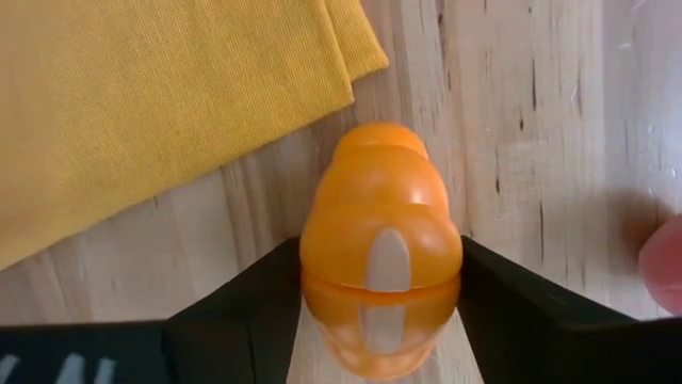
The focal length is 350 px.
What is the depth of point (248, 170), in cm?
10.5
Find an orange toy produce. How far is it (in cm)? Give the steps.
Position in the image: (379, 240)
Endpoints: (301, 251), (461, 251)
Size in the image = 461 - 301 = 160 px
Real size ≈ 3.9 cm
Distance = focal length × real size / size in the image = 350 × 3.9 / 160 = 8.5 cm
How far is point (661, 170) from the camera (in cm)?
10.5
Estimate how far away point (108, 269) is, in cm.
11.2
